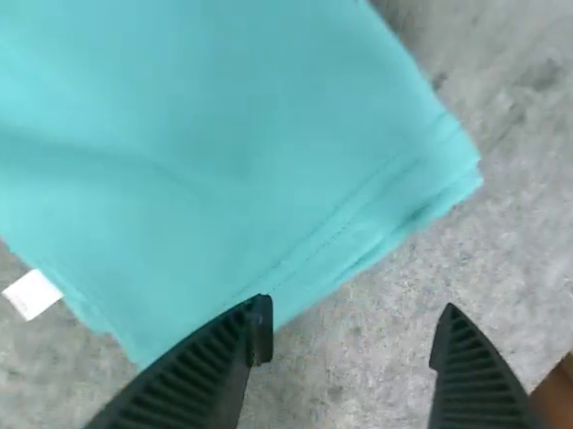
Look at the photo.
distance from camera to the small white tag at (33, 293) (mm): 159
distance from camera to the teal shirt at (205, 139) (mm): 162
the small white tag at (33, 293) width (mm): 16
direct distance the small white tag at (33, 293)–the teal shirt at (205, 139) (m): 0.082
